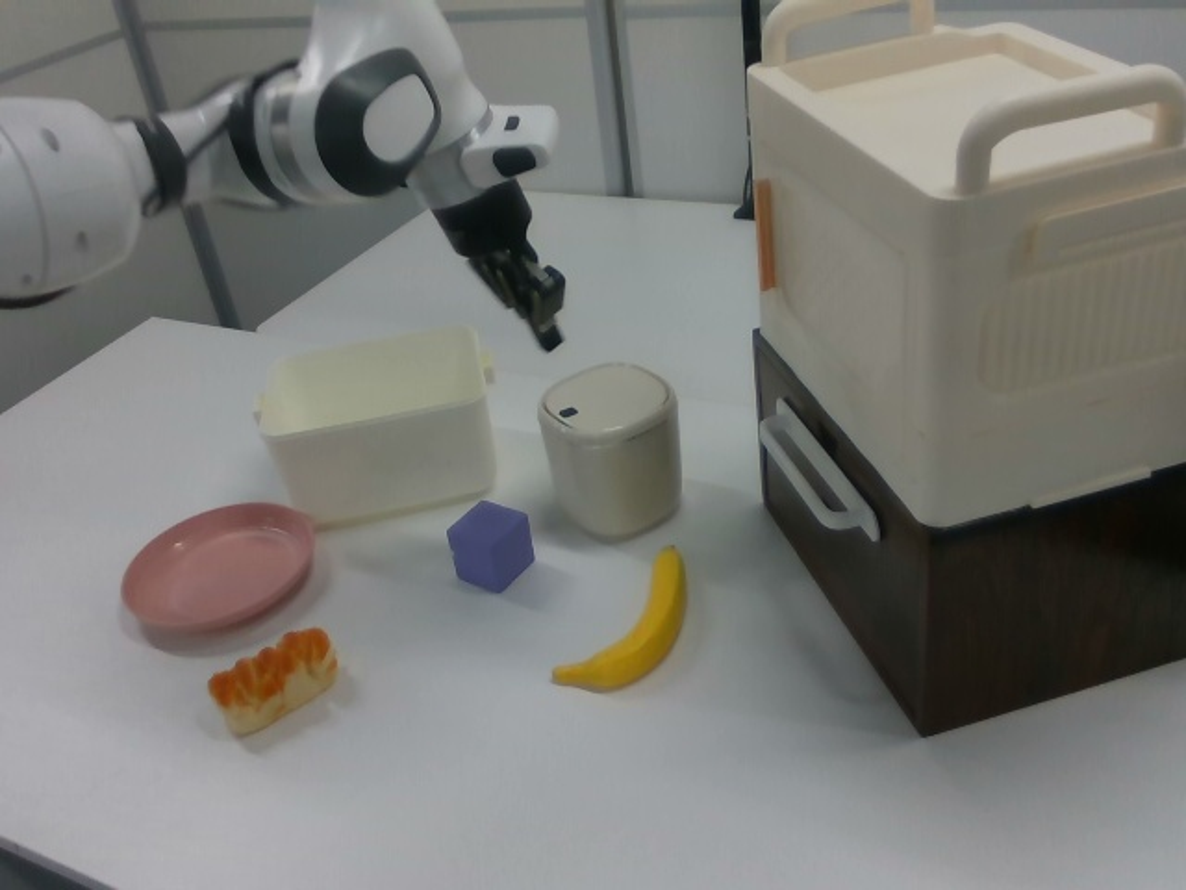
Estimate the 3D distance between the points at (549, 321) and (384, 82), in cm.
29.1
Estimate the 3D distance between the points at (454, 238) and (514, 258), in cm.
5.1
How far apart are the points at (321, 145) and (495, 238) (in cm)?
19.1
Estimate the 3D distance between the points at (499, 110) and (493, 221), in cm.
8.7
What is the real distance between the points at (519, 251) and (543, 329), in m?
0.09
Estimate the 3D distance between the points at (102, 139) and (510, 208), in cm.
35.9
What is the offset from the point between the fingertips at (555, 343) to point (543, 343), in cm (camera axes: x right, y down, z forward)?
-1.0, 0.1, -1.3
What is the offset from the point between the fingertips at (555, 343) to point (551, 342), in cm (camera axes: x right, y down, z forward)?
-0.3, 0.0, -2.0
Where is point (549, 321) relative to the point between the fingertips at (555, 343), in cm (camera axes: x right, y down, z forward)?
-0.4, -1.8, -2.5
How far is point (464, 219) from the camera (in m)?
0.91
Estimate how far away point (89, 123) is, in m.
0.62
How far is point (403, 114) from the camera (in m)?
0.79
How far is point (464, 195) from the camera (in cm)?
88.4
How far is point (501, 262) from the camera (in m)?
0.96
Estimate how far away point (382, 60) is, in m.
0.79
